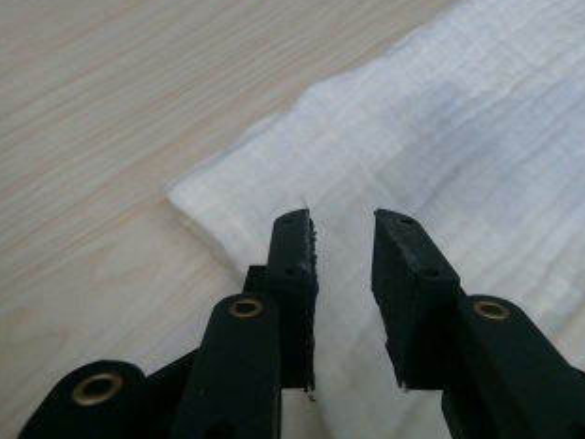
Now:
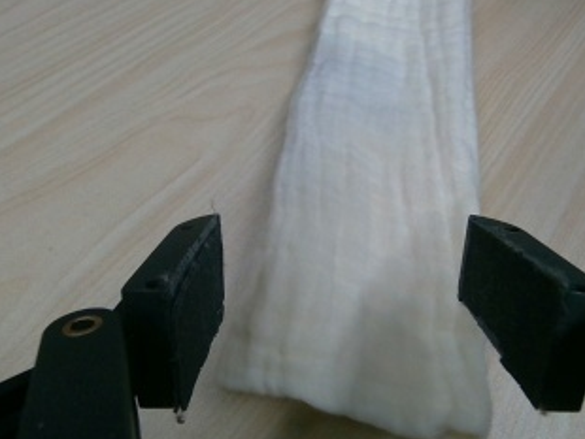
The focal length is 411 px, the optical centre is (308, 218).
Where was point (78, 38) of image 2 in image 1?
[209, 60]
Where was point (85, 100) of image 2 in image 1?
[211, 117]
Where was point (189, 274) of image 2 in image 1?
on the gripper
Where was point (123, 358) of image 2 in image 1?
on the gripper
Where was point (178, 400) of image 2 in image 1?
on the gripper
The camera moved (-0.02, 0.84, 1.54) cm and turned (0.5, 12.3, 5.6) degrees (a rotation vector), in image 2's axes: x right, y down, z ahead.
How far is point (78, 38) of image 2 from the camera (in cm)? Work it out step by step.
Match in image 1: (209, 60)
Lens distortion: small
Without the rotation = (209, 60) rotated by (-0.5, -12.3, -5.6) degrees = (93, 67)
Disparity in y = 67 - 38 = 29 px
Pixels from centre = 67 - 218 = -151 px
Depth = (focal length * move down - pixels from centre * move ahead) / disparity = (411 * 0.84 - (-151) * 1.54) / 29 = (345.24 - (-232.54)) / 29 = 577.78 / 29 = 19.9 cm
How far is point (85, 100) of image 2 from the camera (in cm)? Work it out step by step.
Match in image 1: (211, 117)
Lens distortion: small
Without the rotation = (211, 117) rotated by (-0.5, -12.3, -5.6) degrees = (101, 128)
Disparity in y = 128 - 100 = 28 px
Pixels from centre = 128 - 218 = -90 px
Depth = (focal length * move down - pixels from centre * move ahead) / disparity = (411 * 0.84 - (-90) * 1.54) / 28 = (345.24 - (-138.6)) / 28 = 483.84 / 28 = 17.3 cm
